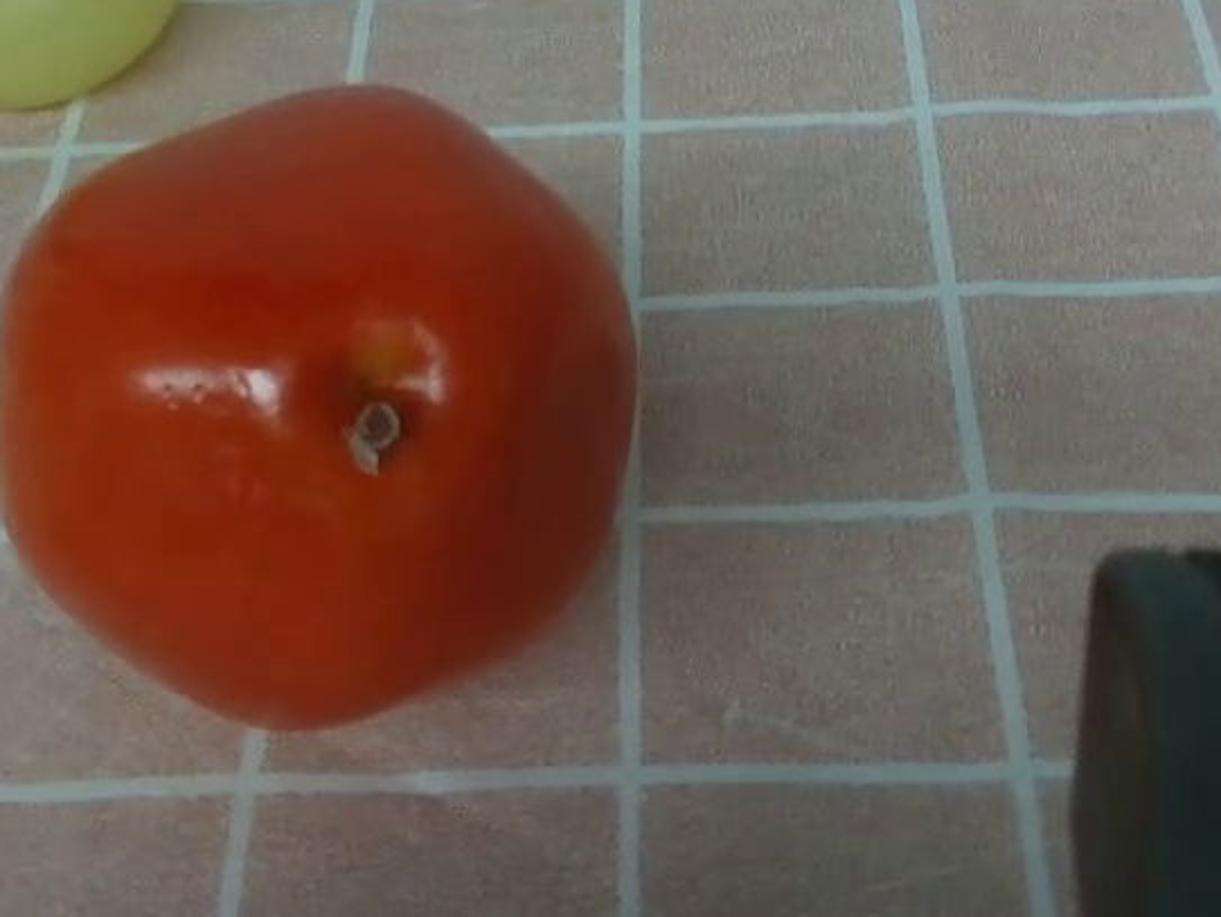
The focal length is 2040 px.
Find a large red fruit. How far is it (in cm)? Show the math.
Location: (316, 321)
Endpoints: (15, 541), (613, 273)
Span in the image = sqrt((613 - 15)^2 + (541 - 273)^2) = 655 px
True span ≈ 7.7 cm
Distance = focal length * true span / span in the image = 2040 * 7.7 / 655 = 24.0 cm
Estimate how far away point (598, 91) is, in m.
0.351
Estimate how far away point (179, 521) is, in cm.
22.2
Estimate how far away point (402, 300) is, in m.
0.222
